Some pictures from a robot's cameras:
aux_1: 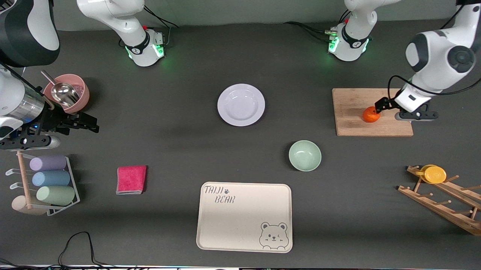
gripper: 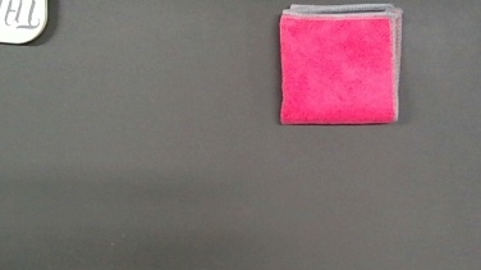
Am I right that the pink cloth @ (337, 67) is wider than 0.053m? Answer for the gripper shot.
yes

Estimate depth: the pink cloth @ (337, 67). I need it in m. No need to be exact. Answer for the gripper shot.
Roughly 0.51m.

